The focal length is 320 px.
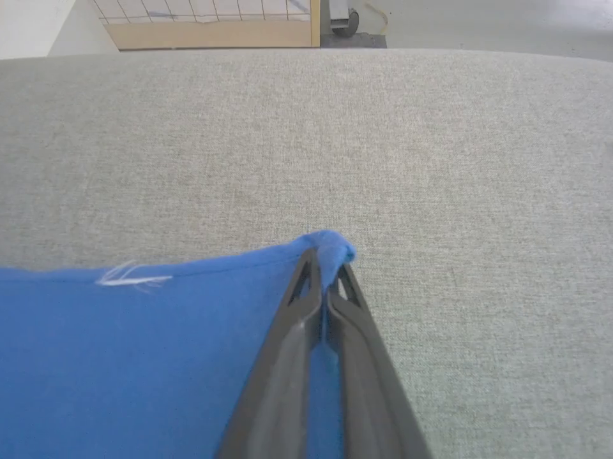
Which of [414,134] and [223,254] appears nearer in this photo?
[223,254]

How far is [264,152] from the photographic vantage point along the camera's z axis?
0.178m

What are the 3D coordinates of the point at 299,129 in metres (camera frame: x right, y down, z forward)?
(-0.004, -0.059, 0.186)

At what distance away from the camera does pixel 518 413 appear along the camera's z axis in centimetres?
12.8

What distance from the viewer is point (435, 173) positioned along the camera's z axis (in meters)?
0.173

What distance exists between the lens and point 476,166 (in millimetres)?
176

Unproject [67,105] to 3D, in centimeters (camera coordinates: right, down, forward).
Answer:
(-15.3, -8.0, 19.8)

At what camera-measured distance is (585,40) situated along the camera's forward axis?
71.3 cm

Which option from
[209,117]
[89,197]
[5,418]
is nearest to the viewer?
[5,418]

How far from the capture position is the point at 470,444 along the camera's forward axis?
4.86 inches

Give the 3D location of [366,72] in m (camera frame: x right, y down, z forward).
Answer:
(0.041, -0.106, 0.209)

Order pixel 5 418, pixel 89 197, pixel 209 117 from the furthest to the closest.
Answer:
pixel 209 117, pixel 89 197, pixel 5 418

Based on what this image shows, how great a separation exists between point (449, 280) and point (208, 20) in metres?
0.742

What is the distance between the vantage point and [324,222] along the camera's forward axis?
16.0cm

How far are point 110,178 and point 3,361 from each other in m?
0.096

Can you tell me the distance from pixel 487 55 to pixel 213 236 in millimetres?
227

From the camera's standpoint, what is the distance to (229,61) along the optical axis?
215 millimetres

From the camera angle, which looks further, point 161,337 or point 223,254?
point 223,254

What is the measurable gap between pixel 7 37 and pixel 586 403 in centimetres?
91.2

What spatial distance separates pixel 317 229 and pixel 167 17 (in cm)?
72.9

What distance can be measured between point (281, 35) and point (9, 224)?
680mm

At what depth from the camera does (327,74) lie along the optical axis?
209 mm

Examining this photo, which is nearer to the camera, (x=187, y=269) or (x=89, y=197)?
(x=187, y=269)
